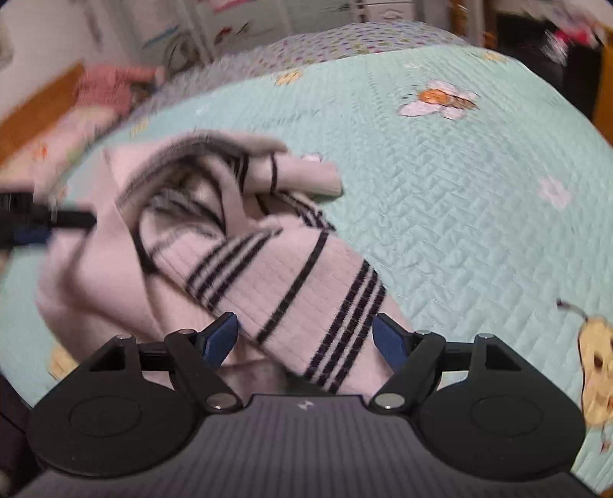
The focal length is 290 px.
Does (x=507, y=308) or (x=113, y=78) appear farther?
(x=113, y=78)

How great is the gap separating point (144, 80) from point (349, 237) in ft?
5.242

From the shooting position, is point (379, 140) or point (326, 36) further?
point (326, 36)

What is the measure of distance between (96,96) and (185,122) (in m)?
0.904

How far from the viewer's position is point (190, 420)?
48 millimetres

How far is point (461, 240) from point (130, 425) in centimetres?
25.3

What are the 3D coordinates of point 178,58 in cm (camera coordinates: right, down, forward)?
(-114.1, -166.9, 187.9)

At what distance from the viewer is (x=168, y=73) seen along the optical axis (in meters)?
1.977

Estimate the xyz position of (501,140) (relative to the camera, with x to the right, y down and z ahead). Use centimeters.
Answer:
(25.3, -14.5, 29.4)

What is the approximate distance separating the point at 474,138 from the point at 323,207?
0.226m

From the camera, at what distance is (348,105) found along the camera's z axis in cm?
44.1

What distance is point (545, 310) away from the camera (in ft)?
0.530

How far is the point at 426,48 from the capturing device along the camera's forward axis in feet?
1.994

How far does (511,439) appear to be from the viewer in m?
0.037

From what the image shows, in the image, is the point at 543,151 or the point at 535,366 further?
the point at 543,151

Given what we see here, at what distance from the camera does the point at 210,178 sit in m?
0.199

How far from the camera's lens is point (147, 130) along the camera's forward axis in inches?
28.34

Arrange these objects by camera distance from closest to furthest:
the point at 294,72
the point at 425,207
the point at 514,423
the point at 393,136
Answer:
the point at 514,423 < the point at 425,207 < the point at 393,136 < the point at 294,72

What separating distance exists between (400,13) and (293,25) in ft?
2.697

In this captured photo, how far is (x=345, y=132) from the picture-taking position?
38.1 cm

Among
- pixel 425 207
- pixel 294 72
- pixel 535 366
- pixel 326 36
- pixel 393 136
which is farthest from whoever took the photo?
pixel 326 36

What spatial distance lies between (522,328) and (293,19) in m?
2.359

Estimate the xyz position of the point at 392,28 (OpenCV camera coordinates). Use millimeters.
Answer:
(349, -935, 896)
